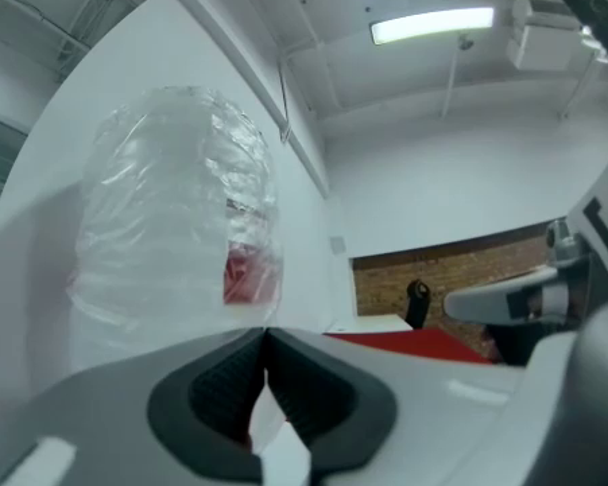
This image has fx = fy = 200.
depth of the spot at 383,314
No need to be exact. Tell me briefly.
Close to 83 inches.
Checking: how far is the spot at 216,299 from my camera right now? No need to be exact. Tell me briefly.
Close to 6 inches.
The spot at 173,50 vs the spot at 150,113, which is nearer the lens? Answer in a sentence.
The spot at 150,113 is nearer.
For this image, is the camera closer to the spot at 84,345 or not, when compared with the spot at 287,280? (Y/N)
Y
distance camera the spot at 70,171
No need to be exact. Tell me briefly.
Somewhere near 7 inches.
